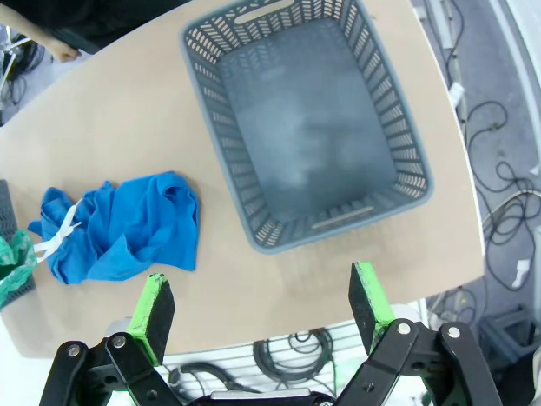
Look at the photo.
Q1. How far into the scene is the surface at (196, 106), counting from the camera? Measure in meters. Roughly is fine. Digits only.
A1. 0.48

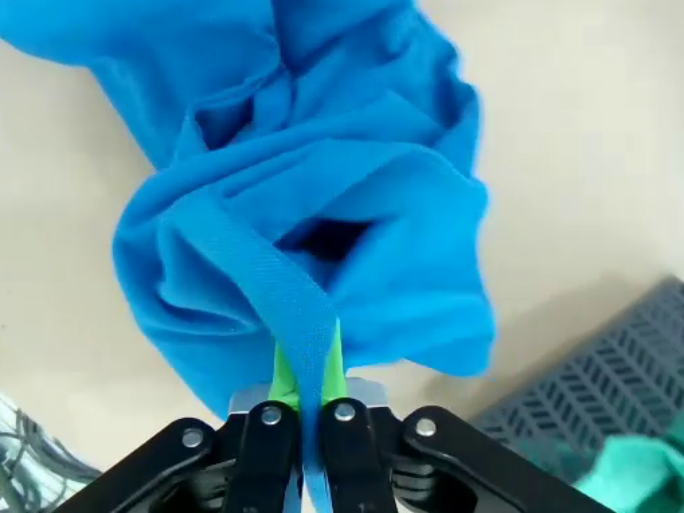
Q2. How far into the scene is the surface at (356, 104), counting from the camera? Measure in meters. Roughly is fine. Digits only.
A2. 0.18

